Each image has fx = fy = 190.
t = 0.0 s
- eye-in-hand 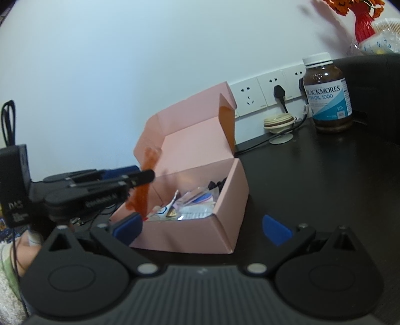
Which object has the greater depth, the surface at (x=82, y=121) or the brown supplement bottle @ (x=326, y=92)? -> The surface at (x=82, y=121).
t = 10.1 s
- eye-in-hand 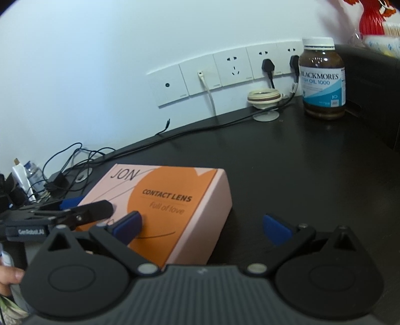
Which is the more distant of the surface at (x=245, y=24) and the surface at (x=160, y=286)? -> The surface at (x=245, y=24).
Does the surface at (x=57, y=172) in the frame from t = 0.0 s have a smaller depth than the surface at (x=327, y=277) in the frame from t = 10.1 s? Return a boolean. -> False
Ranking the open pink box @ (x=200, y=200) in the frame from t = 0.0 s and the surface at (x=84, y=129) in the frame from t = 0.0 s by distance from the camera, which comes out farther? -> The surface at (x=84, y=129) in the frame from t = 0.0 s.
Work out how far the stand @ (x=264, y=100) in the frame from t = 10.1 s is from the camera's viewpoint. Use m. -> Roughly 0.39 metres.
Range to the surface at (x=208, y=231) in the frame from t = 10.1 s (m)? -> Roughly 0.16 metres.
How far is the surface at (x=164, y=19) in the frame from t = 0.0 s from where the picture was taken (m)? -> Roughly 0.39 metres.
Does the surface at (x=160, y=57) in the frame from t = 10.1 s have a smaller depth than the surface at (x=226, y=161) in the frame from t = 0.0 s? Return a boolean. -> False
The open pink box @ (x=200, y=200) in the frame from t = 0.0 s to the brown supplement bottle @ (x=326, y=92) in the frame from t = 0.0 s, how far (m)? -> Roughly 0.31 metres.
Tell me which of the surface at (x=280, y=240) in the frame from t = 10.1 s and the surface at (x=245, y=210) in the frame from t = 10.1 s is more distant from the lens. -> The surface at (x=245, y=210) in the frame from t = 10.1 s.
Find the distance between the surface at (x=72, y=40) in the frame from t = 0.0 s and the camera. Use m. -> Roughly 0.41 metres.
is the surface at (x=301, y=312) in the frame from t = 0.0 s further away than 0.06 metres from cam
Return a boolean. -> False
